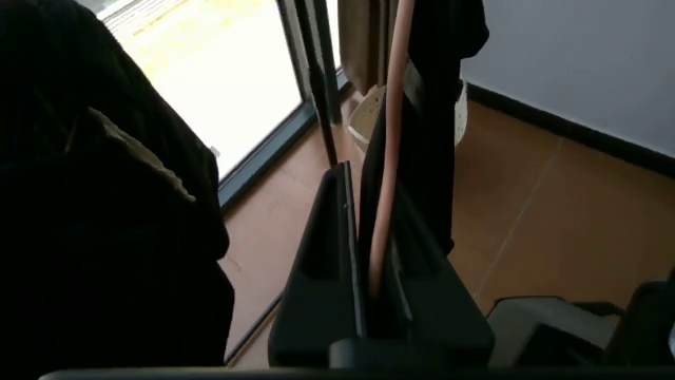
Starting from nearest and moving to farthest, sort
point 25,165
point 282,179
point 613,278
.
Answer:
point 25,165
point 613,278
point 282,179

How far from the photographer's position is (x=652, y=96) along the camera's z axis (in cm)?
114.4

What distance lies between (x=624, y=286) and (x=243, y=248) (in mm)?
1347

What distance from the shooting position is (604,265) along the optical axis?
115.2 centimetres

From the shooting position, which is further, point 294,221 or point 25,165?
point 294,221

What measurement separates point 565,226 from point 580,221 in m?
0.06

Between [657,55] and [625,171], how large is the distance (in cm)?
46.2

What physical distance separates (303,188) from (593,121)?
1188 millimetres

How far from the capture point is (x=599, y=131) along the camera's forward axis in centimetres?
133.3

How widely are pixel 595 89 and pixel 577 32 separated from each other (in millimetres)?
230

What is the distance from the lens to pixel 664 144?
123.2 cm

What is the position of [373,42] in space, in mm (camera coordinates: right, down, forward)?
(166, -627, 1452)

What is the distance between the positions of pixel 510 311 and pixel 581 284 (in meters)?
0.43

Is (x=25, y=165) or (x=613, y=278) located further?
(x=613, y=278)

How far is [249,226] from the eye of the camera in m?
1.45

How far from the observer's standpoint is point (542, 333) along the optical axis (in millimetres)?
846

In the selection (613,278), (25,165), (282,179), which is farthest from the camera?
(282,179)

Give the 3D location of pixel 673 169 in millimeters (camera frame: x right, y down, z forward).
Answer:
(1261, -80, 1267)

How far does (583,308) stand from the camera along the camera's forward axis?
2.876 ft

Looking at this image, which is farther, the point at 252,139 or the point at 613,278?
the point at 252,139

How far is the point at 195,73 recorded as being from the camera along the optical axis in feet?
4.31

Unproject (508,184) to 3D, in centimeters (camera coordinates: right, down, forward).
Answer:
(69.9, -2.7, 137.3)

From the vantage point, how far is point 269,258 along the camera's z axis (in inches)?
53.05
